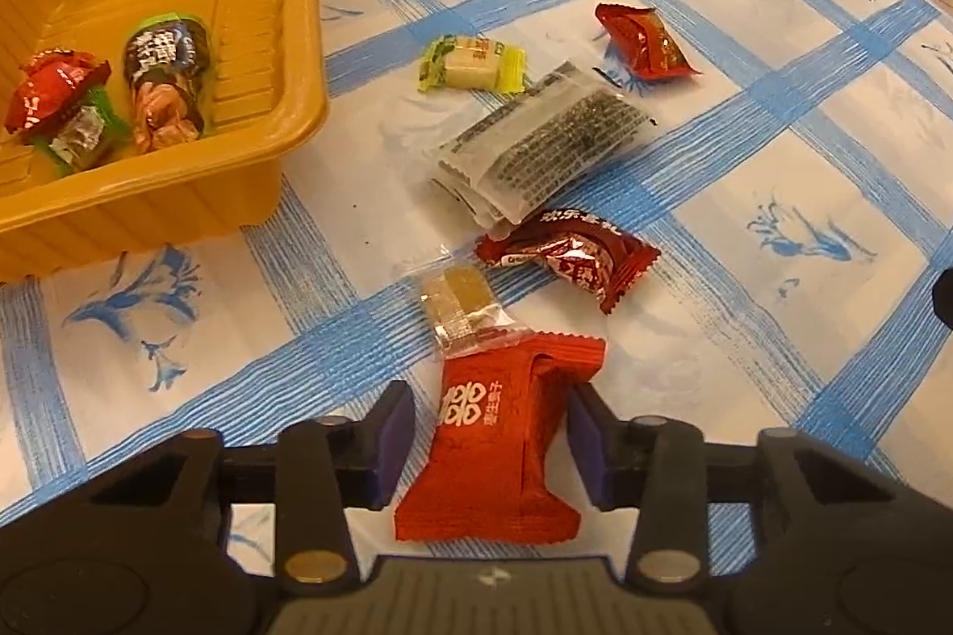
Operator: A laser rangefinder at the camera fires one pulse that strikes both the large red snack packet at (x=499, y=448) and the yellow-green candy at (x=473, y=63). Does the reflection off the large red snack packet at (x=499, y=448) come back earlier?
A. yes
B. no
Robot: A
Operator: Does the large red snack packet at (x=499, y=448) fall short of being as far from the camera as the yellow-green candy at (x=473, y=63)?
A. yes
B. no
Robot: A
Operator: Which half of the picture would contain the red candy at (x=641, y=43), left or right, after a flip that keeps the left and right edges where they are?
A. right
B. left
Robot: A
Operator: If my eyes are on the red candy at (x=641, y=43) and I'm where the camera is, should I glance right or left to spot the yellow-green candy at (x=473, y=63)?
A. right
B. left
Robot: B
